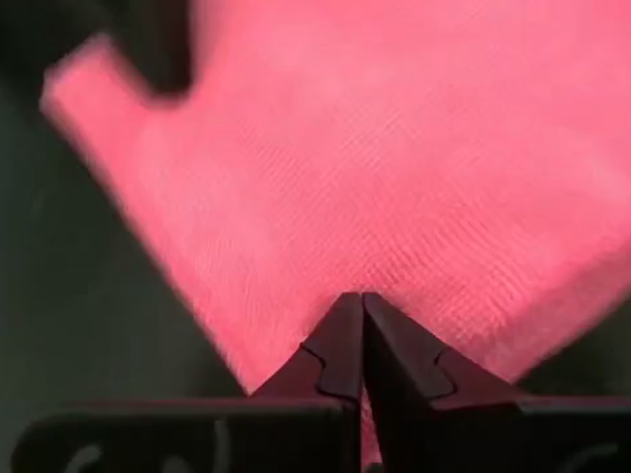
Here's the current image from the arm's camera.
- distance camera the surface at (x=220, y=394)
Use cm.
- 11.4 cm.
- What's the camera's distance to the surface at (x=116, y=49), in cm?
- 11.8 cm.
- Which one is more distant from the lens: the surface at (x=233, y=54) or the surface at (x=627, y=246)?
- The surface at (x=233, y=54).
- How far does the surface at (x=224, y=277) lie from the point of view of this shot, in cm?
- 11.4 cm.
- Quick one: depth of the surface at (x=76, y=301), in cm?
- 12.3 cm.
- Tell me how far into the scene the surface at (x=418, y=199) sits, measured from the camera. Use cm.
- 11.0 cm.
